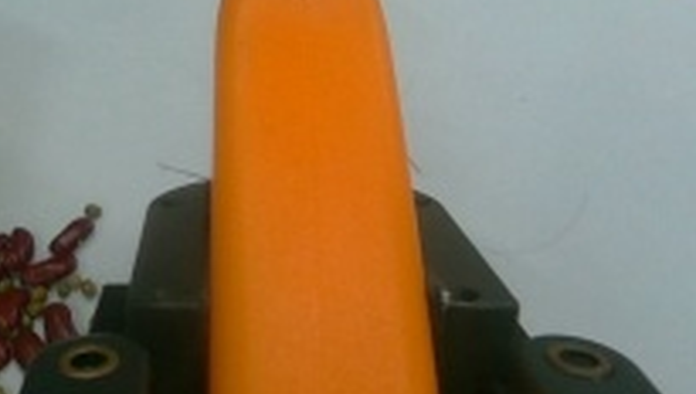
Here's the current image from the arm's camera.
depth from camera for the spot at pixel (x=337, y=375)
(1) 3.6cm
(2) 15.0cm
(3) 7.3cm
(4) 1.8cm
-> (3) 7.3cm
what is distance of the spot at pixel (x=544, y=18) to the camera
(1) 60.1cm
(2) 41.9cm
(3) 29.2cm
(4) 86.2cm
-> (3) 29.2cm
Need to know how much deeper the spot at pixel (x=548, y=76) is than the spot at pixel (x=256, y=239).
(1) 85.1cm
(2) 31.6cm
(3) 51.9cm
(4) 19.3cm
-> (4) 19.3cm
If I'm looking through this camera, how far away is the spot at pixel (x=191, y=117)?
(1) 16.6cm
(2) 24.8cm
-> (2) 24.8cm
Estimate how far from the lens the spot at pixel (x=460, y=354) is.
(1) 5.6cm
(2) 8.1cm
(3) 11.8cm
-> (2) 8.1cm
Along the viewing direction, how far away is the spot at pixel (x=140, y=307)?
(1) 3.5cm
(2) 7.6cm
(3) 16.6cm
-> (2) 7.6cm
